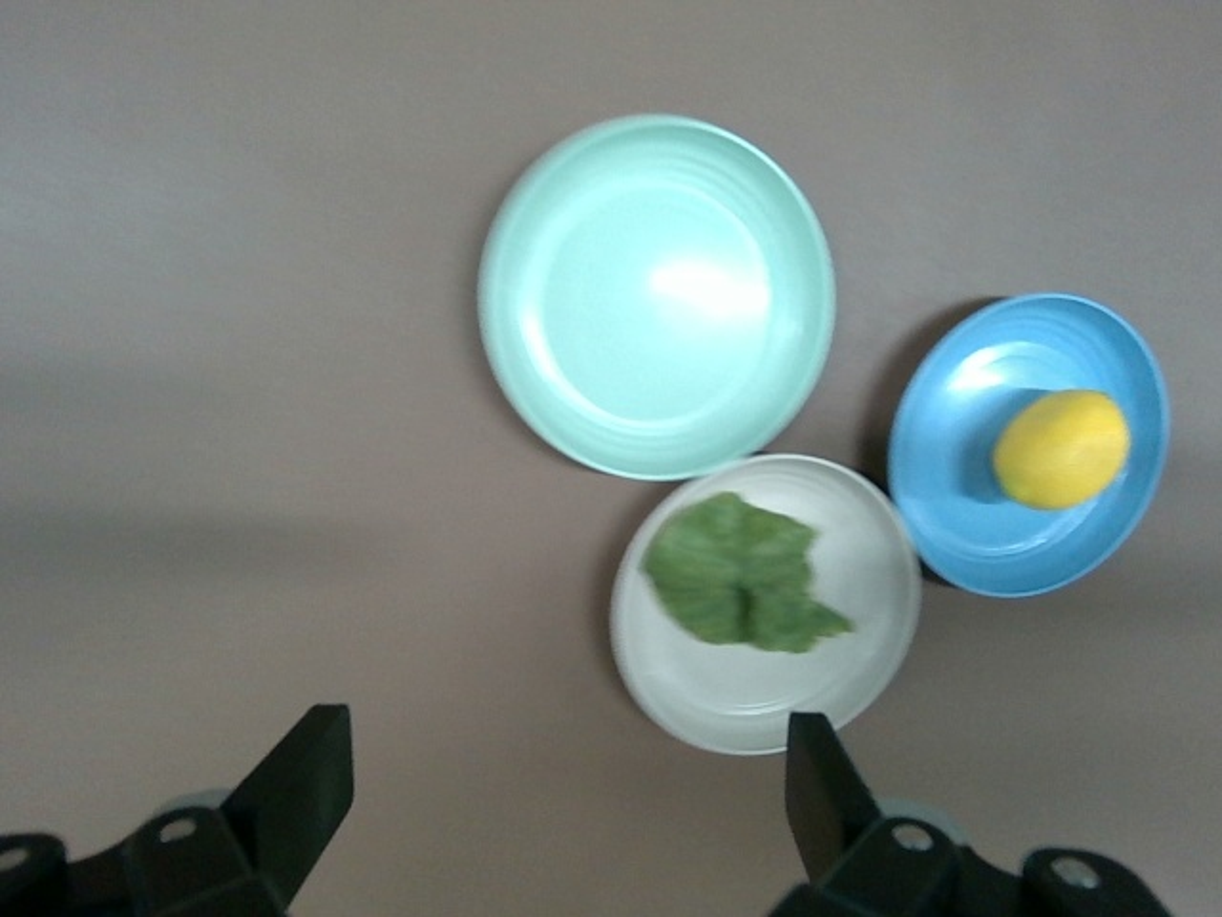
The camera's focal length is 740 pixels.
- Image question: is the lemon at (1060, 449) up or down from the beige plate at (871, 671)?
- up
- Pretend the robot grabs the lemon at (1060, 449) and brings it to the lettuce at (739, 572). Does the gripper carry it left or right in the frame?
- left
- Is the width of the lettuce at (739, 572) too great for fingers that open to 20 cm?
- no
